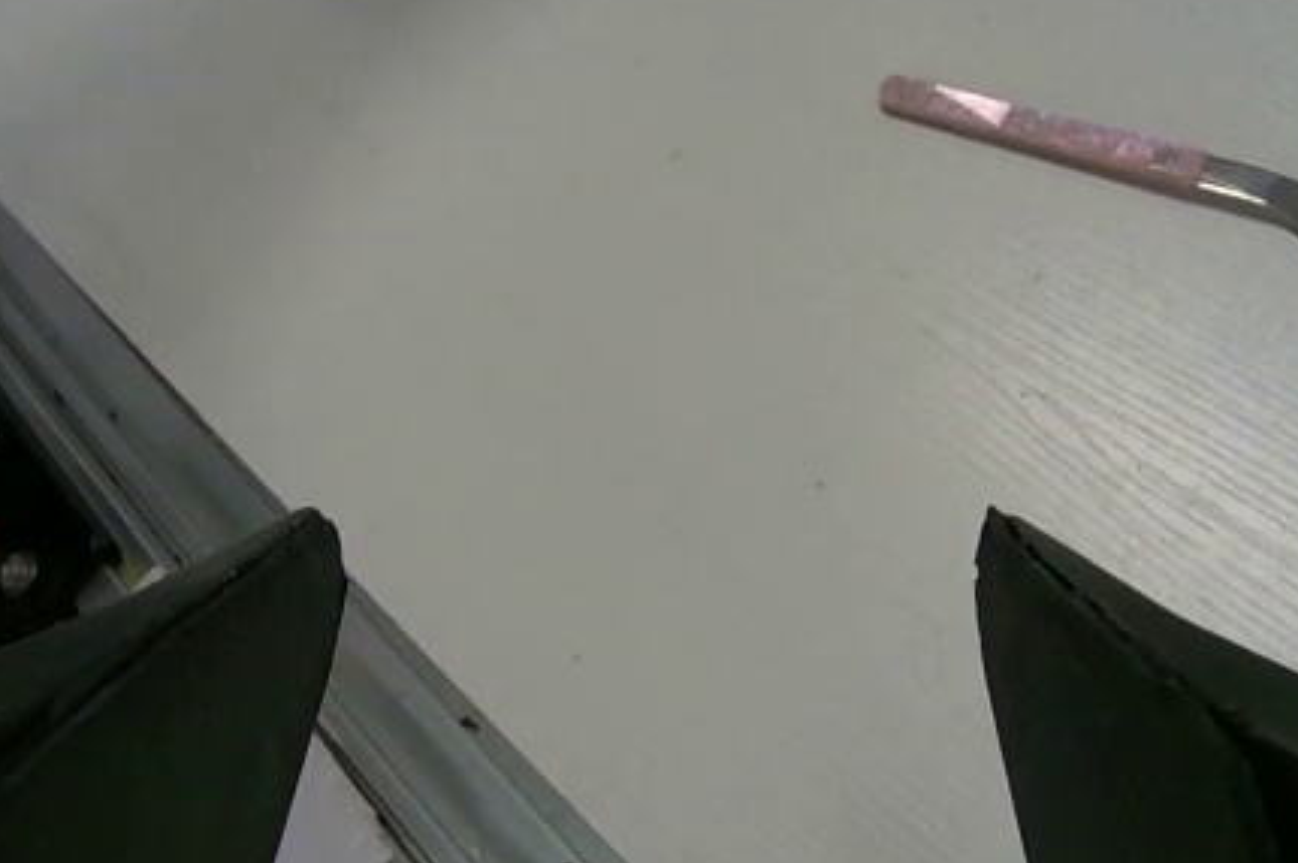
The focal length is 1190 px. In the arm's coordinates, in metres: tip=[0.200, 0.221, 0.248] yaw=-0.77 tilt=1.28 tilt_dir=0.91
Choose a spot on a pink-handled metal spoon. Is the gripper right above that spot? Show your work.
Pink-handled metal spoon: at (1221, 185)
Going straight down, the gripper lands at: (954, 728)
Error right in the picture ≈ 0.097 m
Error up in the picture ≈ 0.162 m
Picture right, in the arm's axes = (cos(yaw), sin(yaw)) = (cos(-0.77), sin(-0.77)) = (0.718, -0.696)
Picture up, in the arm's axes = (-sin(yaw), cos(yaw)) = (0.696, 0.718)
Move = error right * picture right + error up * picture up = 0.097 * (0.718, -0.696) + 0.162 * (0.696, 0.718) = (0.182, 0.049) m
Target = tip + move = (0.200, 0.221) + (0.182, 0.049) = (0.382, 0.270) m
Distance to move = sqrt(0.182^2 + 0.049^2) = 0.188 m
Lined up (within 0.02 m)? 0.188 >= 0.02, so no
